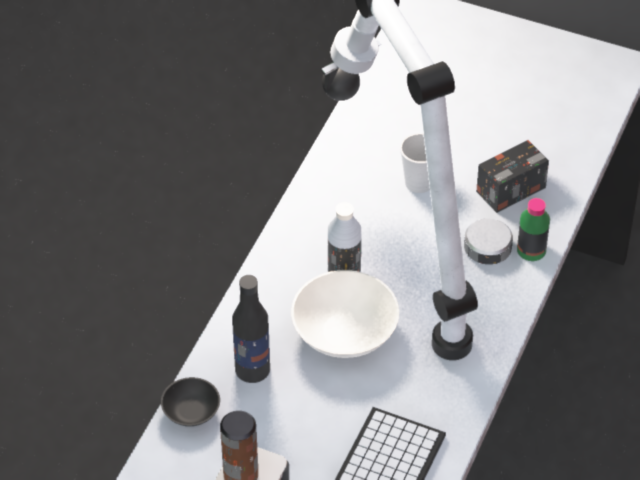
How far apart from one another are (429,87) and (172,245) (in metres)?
1.436

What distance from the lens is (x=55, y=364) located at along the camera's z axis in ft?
13.689

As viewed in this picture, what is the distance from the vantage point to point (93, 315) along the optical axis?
4257 millimetres

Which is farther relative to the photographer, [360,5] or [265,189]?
[265,189]

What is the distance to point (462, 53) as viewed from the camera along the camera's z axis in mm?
3877

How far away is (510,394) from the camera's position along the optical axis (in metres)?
4.118

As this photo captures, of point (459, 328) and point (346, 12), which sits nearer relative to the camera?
point (459, 328)

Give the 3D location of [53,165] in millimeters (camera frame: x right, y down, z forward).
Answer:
(-604, -169, 4541)

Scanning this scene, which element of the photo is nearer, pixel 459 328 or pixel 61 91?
pixel 459 328

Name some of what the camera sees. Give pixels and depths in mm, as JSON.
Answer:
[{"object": "can", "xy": [488, 241], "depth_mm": 3518}]

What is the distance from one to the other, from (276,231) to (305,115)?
1.095 meters

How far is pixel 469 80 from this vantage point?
3.829 m

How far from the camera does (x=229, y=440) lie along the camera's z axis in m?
2.906

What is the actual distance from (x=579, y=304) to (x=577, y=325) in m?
0.058

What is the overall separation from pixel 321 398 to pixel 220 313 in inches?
9.91

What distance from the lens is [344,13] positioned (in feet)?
15.963

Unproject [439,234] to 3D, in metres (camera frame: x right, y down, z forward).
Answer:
(0.192, -0.009, 3.226)

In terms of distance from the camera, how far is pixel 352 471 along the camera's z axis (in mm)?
3225
